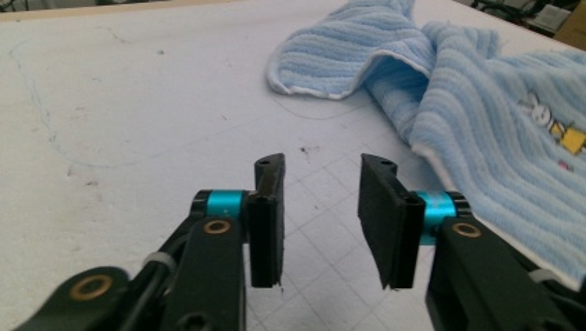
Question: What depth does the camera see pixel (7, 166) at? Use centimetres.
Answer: 14.7 cm

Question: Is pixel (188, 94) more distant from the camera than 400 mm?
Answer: nope

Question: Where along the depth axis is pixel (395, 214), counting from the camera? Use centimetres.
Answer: 7.4 cm

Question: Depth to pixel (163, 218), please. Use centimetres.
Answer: 14.0 cm

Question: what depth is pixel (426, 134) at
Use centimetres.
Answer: 17.8 cm

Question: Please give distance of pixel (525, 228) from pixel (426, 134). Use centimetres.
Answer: 7.7 cm

